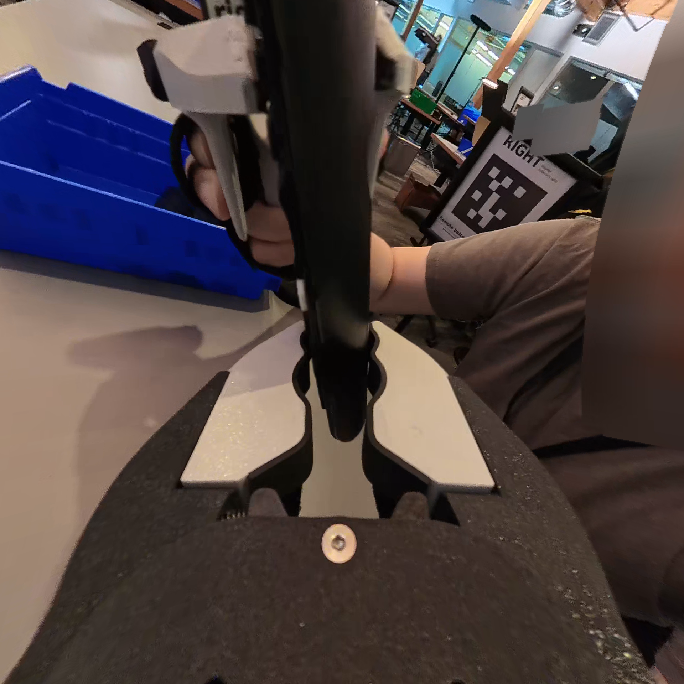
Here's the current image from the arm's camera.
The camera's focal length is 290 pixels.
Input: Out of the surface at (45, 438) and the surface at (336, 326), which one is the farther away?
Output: surface at (45, 438)
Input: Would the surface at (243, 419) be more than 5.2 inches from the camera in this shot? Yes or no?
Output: no
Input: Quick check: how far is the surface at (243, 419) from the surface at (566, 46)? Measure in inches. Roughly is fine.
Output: 307
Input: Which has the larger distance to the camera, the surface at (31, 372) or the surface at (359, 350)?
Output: surface at (31, 372)
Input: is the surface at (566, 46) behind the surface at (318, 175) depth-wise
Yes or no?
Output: yes
